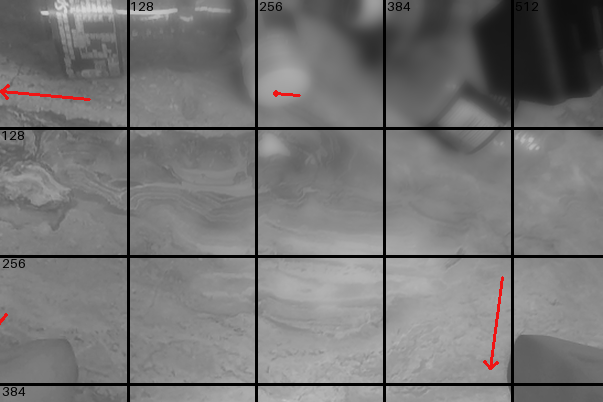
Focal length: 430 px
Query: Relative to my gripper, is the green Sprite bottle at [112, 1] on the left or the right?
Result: From what I can see, left.
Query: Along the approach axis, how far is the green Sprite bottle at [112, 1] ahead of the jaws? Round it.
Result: 16 cm.
